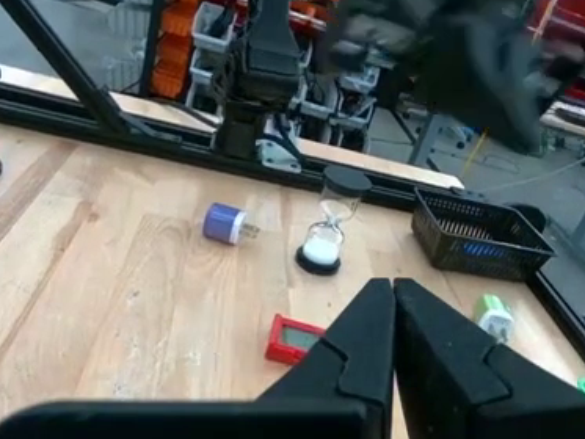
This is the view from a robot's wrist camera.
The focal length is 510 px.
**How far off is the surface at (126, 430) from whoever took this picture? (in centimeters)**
3.6 centimeters

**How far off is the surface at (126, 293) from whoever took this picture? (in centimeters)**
40.4 centimeters

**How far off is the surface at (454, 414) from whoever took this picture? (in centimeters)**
6.4 centimeters

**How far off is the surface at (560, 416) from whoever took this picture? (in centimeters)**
3.8 centimeters

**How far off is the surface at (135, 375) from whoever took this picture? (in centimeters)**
34.1 centimeters

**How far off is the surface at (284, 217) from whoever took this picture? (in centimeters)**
57.7 centimeters

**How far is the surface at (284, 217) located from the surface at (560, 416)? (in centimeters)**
54.0 centimeters

